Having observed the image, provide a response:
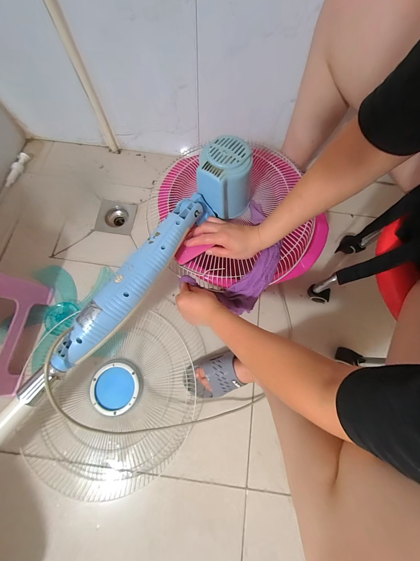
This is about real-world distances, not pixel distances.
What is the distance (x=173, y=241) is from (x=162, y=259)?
1.51 inches

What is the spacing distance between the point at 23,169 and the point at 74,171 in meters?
0.18

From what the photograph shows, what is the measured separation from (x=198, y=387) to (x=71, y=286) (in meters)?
0.48

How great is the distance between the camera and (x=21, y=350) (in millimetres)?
591

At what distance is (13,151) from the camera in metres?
0.84

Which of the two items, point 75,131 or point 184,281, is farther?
point 75,131

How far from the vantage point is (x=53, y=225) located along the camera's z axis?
0.75 m

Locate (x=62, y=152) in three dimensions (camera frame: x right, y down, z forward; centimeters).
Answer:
(-56.4, -49.1, 85.1)

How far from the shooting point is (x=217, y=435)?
0.56 m

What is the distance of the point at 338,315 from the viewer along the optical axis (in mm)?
662

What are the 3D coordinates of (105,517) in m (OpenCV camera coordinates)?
(-0.253, 0.568, 0.540)

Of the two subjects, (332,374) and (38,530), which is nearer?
(332,374)

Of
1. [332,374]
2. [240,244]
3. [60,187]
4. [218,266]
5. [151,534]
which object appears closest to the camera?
[332,374]

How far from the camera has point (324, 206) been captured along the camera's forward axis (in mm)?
354

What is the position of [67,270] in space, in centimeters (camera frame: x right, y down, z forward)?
(-44.5, -3.2, 69.4)

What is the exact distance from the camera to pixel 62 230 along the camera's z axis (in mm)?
748

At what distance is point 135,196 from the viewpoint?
790 mm

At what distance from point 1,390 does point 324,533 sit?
69.8 cm

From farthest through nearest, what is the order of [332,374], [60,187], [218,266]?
[60,187] > [218,266] > [332,374]

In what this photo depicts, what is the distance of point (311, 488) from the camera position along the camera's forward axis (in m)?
0.23

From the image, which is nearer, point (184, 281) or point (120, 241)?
point (184, 281)

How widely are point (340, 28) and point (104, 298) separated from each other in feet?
1.96

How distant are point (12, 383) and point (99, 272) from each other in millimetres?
349
